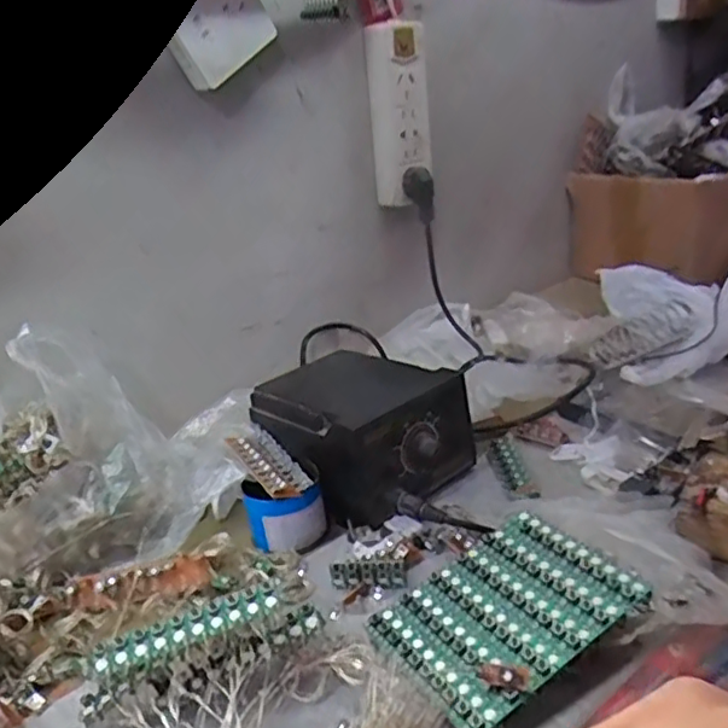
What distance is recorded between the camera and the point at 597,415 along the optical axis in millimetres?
576

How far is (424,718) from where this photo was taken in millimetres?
329

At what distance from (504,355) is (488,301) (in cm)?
19.9

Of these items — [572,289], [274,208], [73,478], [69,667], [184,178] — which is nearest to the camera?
[69,667]

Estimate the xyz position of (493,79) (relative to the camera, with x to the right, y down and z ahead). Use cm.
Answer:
(13.6, -30.0, 73.2)

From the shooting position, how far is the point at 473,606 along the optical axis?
1.284 feet

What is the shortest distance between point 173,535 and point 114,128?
12.46 inches

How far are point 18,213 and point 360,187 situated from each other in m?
0.314

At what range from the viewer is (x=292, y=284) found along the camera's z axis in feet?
2.263

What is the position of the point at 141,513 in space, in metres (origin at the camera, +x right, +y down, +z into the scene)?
(-0.161, 0.109, 0.505)

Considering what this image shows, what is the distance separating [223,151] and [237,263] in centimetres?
10.2

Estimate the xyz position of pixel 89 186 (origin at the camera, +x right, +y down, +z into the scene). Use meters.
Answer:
(-0.217, -0.140, 0.550)

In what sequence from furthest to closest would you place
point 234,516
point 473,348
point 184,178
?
1. point 473,348
2. point 184,178
3. point 234,516

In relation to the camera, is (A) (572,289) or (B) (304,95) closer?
(B) (304,95)

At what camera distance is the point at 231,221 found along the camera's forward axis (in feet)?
2.083

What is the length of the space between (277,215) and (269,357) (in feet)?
0.459

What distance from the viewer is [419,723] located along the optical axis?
327 millimetres

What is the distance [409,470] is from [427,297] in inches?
11.42

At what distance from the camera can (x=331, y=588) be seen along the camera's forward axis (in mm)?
438

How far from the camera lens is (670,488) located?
49.8 centimetres

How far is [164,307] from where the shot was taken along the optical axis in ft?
2.029

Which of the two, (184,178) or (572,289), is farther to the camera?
(572,289)

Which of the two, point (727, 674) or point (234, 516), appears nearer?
point (727, 674)
